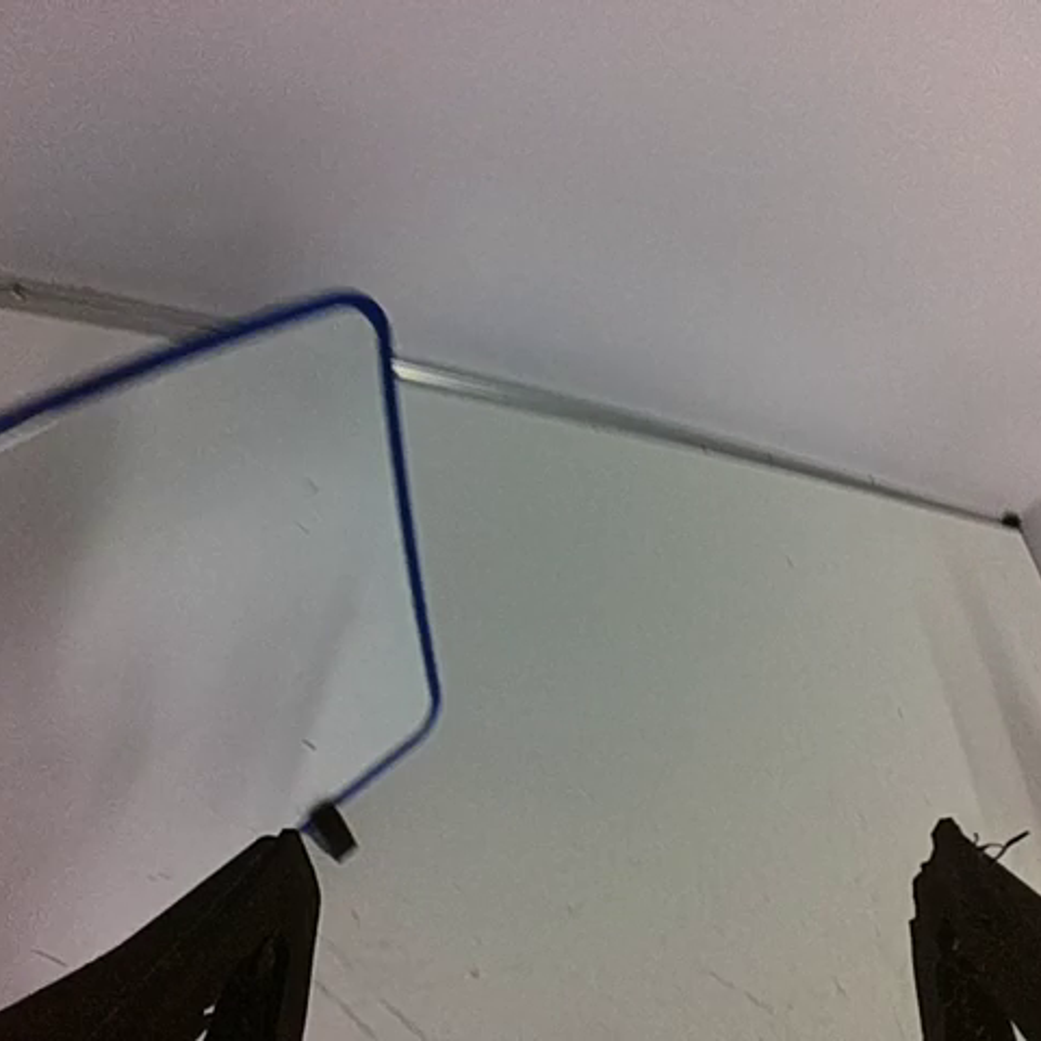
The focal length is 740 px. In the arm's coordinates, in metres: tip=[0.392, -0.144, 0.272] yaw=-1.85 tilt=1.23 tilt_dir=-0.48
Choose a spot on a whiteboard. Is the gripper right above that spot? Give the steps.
Whiteboard: at (161, 586)
Where the gripper would land: (318, 971)
Error right in the image ~ -0.094 m
Error up in the image ~ 0.089 m
Image right, in the arm's axes = (cos(yaw), sin(yaw)) = (cos(-1.85), sin(-1.85)) = (-0.276, -0.961)
Image up, in the arm's axes = (-sin(yaw), cos(yaw)) = (0.961, -0.276)
Move = error right * image right + error up * image up = -0.094 * (-0.276, -0.961) + 0.089 * (0.961, -0.276) = (0.111, 0.066) m
Goal = tip + move = (0.392, -0.144) + (0.111, 0.066) = (0.503, -0.078) m
Length of the move = sqrt(0.111**2 + 0.066**2) = 0.129 m
Lined up (within 0.02 m)? 0.129 >= 0.02, so no
